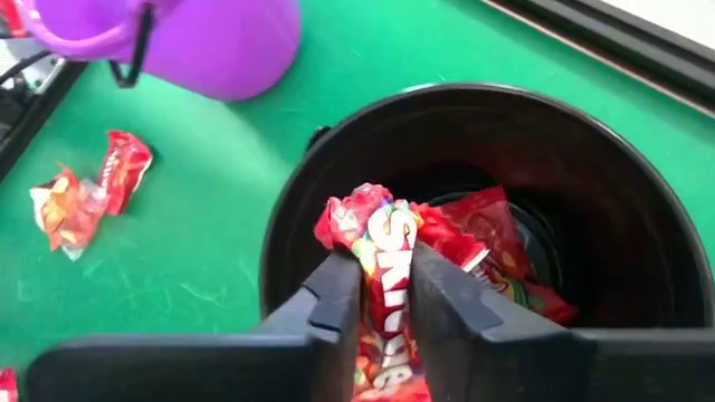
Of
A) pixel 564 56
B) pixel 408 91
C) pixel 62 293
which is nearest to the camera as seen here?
pixel 408 91

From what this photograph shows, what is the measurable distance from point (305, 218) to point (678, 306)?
0.135m

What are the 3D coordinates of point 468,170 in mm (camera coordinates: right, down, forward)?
(62, -15, 200)

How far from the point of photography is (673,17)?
210mm

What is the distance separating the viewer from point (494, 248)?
0.678ft

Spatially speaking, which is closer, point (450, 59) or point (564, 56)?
point (564, 56)

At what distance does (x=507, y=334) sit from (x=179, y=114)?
0.366m

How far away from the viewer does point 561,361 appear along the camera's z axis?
40mm

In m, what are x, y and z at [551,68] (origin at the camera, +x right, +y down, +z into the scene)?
(0.129, -0.085, 0.238)

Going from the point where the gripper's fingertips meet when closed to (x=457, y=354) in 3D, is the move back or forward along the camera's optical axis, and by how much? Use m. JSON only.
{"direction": "back", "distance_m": 0.042}

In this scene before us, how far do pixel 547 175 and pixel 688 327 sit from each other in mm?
75

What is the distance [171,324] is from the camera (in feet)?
0.995

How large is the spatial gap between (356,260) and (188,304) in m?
0.262

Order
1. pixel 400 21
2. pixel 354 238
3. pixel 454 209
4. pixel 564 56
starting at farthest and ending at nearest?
pixel 400 21 > pixel 564 56 > pixel 454 209 > pixel 354 238

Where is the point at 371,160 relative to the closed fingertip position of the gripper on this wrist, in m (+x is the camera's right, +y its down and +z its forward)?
(-0.003, -0.037, 0.065)

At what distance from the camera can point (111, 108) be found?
0.389 metres

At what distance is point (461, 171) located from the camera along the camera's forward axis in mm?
202

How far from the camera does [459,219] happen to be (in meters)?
0.212

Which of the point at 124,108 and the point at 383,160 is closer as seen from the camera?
the point at 383,160

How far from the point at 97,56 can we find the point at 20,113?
31.8 cm

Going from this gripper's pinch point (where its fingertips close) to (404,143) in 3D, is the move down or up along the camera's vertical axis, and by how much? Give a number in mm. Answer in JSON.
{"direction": "up", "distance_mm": 44}

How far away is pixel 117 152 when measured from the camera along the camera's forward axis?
1.168ft

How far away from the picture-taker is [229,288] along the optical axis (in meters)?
0.290

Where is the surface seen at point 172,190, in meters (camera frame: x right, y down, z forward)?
(-0.168, -0.007, 0.333)

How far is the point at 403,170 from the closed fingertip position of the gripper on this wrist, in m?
0.091

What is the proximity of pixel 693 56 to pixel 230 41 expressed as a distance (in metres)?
0.273

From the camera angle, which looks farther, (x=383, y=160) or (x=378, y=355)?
(x=383, y=160)
